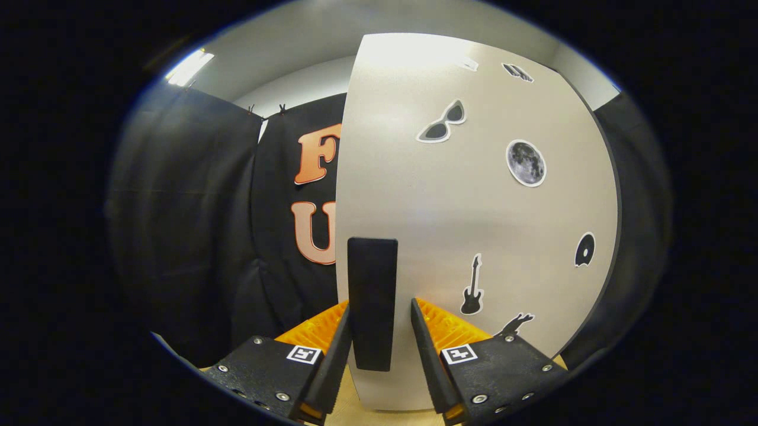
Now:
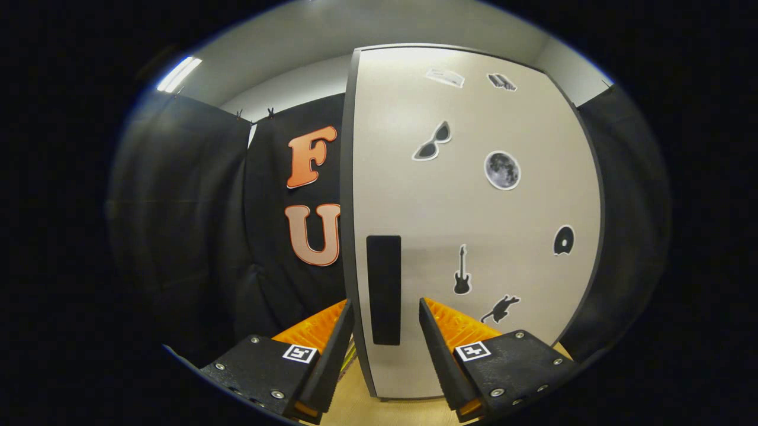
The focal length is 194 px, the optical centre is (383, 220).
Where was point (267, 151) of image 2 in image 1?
[277, 147]
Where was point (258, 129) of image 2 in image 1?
[269, 125]
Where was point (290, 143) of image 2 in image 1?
[300, 139]
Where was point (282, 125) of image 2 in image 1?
[293, 121]
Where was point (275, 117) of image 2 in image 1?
[286, 113]
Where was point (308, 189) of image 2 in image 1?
[316, 185]
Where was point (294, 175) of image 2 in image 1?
[302, 171]
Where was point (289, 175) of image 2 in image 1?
[297, 171]
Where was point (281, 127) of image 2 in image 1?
[292, 123]
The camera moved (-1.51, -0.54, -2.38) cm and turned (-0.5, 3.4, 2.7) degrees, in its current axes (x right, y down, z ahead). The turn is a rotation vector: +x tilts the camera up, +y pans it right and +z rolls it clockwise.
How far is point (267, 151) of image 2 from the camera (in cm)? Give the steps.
In image 1: (277, 147)
Lens distortion: too large to triangulate
Depth ~ 74.5 cm
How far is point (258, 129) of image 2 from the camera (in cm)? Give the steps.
In image 1: (269, 125)
Lens distortion: too large to triangulate
Depth ~ 74.4 cm
